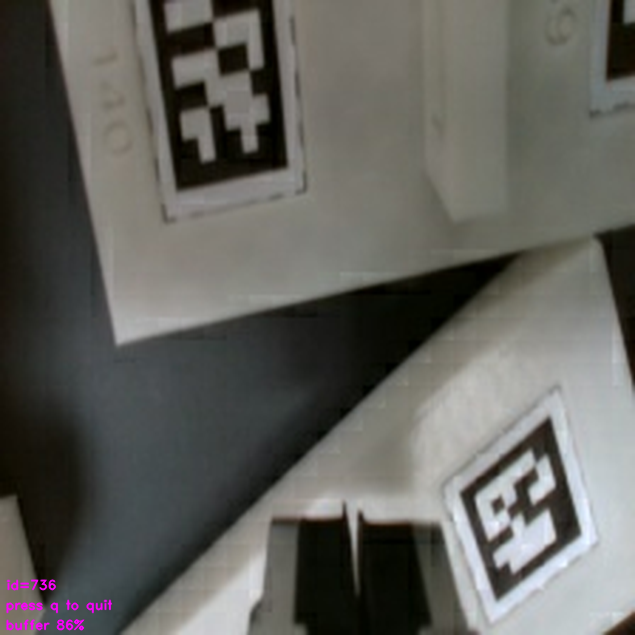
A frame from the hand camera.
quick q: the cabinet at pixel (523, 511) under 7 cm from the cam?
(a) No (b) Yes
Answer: a
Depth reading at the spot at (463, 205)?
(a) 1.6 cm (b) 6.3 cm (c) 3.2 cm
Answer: b
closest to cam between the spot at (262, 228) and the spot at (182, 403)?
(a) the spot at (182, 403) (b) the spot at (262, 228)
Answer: b
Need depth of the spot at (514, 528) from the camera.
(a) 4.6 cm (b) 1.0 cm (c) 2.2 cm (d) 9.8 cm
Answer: d
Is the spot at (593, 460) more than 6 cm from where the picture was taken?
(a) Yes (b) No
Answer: a
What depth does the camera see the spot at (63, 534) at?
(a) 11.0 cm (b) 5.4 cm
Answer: a
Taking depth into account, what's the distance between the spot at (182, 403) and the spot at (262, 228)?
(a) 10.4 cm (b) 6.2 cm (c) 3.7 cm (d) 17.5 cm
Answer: c
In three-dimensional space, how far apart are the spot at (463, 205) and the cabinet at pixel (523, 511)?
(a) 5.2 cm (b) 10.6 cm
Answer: a
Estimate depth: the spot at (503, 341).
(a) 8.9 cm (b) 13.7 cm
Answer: a
